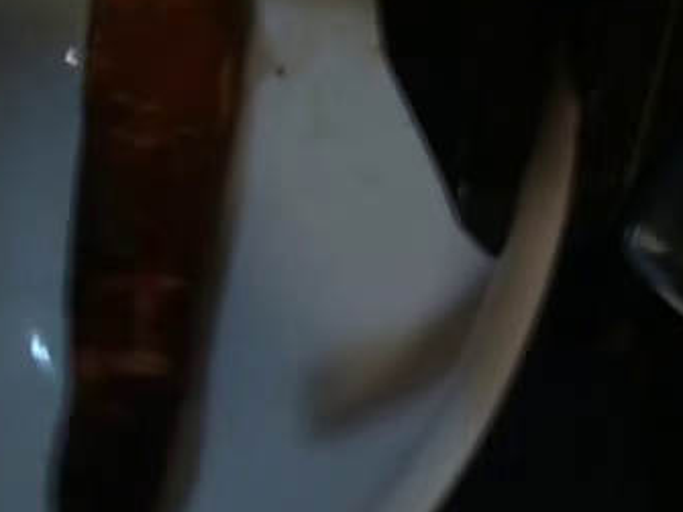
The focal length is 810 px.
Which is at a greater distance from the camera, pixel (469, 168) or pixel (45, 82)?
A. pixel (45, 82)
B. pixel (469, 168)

A.

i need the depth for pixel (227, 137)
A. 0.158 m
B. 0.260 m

A.

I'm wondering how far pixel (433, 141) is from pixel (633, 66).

0.019 m

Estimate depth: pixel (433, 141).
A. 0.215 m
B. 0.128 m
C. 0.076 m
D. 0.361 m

C.

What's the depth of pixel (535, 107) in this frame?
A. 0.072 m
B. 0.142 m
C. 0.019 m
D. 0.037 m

A.

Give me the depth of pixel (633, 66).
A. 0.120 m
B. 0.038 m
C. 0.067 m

C.

